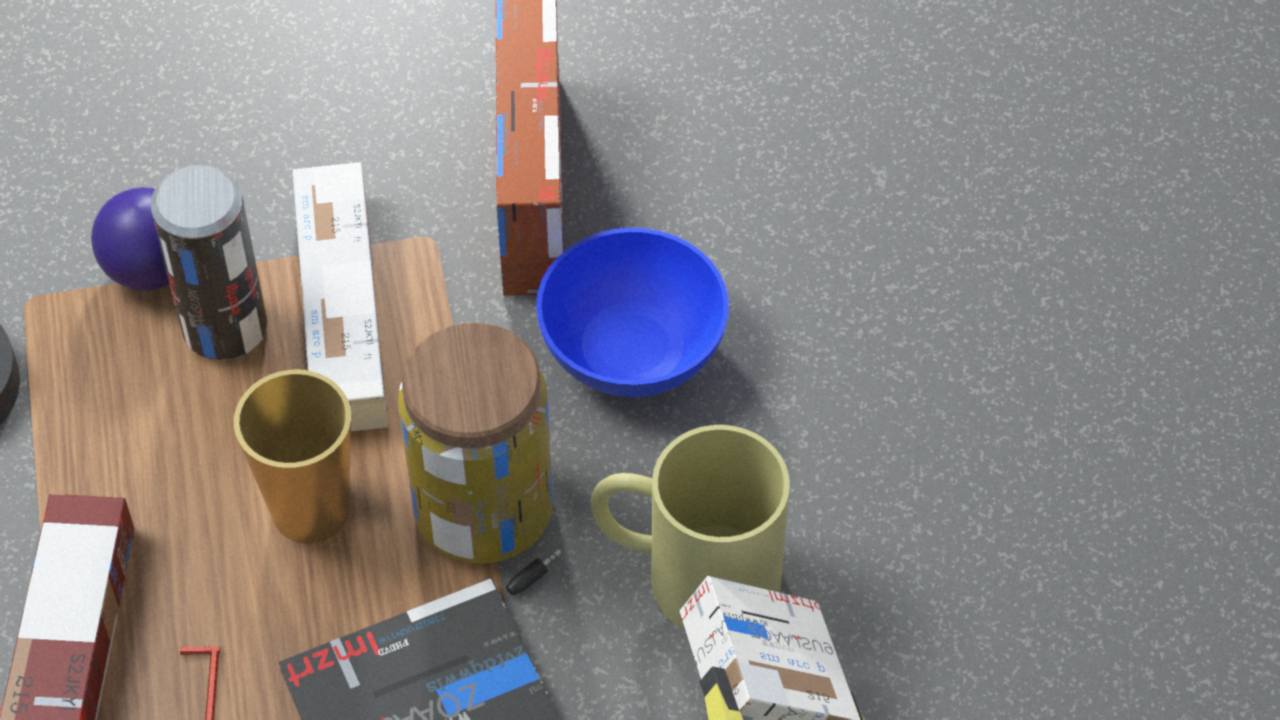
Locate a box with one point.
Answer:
(528,143)

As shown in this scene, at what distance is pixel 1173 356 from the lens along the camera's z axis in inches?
64.26

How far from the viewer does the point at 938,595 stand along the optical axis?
1.537 m

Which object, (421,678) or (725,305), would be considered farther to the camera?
(725,305)

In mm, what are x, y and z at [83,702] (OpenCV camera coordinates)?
(-307, 189, 1457)

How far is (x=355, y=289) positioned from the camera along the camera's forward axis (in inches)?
63.62

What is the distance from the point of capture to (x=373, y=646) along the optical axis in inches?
59.28

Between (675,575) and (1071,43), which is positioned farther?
(1071,43)

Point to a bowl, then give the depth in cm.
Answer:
(632, 311), 164.6 cm

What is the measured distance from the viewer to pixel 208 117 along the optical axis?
1.740 metres

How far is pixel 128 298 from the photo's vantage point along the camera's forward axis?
1655mm

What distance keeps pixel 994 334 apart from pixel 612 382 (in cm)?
25.1

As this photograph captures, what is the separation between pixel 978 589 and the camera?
1.539 metres

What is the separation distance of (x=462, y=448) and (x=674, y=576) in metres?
0.142

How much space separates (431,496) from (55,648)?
22.6cm

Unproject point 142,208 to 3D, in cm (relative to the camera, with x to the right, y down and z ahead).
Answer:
(-30.5, -9.3, 161.5)

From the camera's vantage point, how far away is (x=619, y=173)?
1.713 m

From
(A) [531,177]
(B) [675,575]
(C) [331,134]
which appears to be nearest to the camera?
(B) [675,575]

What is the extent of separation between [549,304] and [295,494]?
0.215 metres
